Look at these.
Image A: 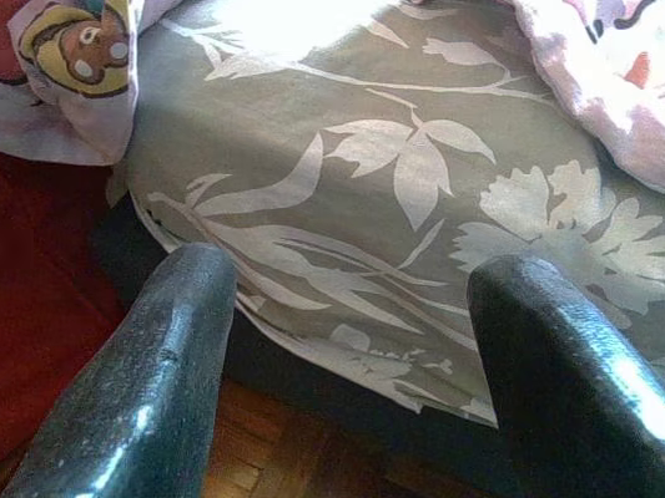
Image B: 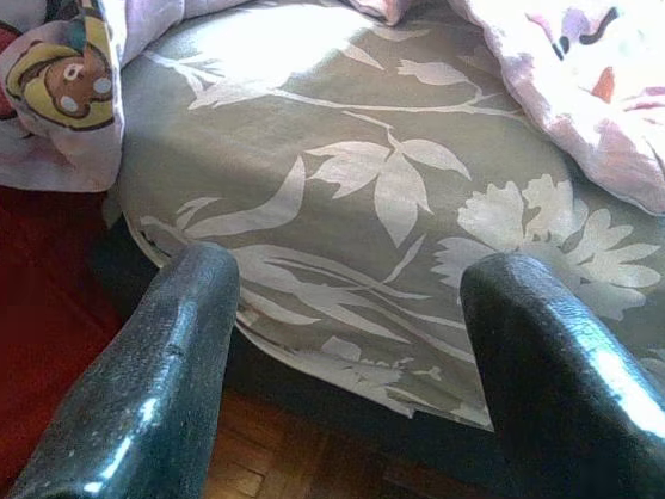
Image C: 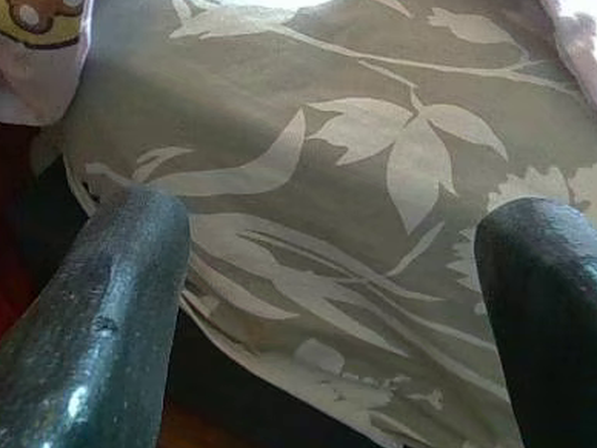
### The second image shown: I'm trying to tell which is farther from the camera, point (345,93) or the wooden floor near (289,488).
The wooden floor near (289,488).

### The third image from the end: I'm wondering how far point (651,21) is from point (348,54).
16.7 centimeters.

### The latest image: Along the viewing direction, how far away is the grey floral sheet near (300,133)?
29.5 centimeters.

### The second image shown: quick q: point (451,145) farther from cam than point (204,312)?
Yes.

